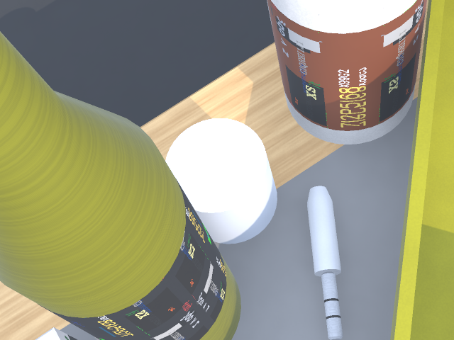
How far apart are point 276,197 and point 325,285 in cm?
5.1

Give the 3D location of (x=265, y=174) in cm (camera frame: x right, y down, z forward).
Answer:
(1.7, 0.2, 30.5)

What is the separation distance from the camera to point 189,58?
36.21 inches

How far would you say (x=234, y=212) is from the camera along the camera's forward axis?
30.4cm

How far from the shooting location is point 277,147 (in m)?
0.36

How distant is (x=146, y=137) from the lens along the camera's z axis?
207 mm

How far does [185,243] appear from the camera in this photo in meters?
0.22

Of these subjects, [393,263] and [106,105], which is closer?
[393,263]

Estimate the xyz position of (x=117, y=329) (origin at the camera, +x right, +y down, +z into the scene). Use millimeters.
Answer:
(-36, 52, 230)

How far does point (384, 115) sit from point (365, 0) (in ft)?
0.30

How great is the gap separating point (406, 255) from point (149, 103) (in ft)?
2.40

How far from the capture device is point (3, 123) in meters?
0.14

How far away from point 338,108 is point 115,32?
1.758 ft

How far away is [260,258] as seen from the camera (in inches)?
13.12

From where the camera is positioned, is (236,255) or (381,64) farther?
(236,255)

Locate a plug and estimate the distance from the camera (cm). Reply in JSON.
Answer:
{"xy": [325, 254], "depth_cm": 31.6}

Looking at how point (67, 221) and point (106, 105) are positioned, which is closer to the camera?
point (67, 221)

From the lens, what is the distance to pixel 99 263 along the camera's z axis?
0.19 meters
